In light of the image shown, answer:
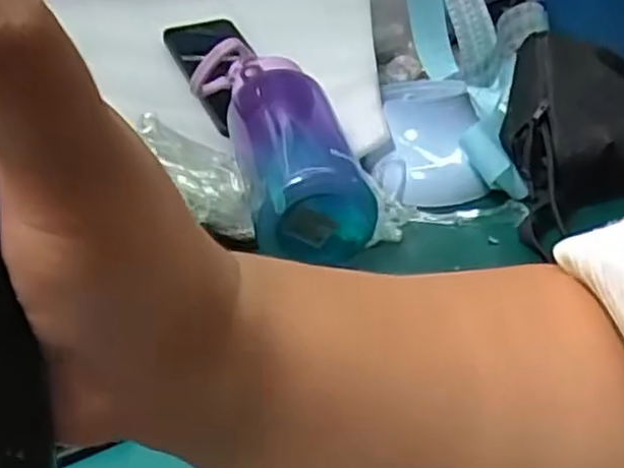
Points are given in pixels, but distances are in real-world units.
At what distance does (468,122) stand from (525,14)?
350 mm

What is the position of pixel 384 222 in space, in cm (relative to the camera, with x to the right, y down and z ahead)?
(5.6, -0.9, 54.6)

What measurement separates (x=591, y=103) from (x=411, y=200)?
166 millimetres

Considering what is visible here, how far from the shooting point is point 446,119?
23.73 inches

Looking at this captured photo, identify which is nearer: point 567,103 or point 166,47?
point 567,103

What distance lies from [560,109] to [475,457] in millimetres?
404

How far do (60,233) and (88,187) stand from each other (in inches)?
0.41

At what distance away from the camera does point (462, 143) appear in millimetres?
576

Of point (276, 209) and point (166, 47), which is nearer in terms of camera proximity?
point (276, 209)

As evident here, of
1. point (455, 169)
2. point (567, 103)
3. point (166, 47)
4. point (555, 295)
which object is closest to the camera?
point (555, 295)

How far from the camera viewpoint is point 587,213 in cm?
54.7

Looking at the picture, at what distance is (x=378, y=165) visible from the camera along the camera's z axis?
2.026 feet

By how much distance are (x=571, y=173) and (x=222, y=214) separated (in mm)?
271

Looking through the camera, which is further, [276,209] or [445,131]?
[445,131]

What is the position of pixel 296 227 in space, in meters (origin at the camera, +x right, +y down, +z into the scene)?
(-0.011, -0.005, 0.483)

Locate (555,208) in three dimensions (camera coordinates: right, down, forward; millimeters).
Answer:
(188, -20, 540)

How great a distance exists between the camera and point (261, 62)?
596 millimetres

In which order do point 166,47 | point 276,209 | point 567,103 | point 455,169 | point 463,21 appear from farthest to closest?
point 463,21 > point 166,47 > point 455,169 > point 567,103 > point 276,209

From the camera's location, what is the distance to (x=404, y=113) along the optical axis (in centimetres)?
60.2

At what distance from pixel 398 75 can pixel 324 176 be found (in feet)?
1.427

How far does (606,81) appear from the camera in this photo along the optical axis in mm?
574

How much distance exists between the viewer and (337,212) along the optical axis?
19.02 inches

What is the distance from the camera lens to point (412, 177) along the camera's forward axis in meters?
0.611
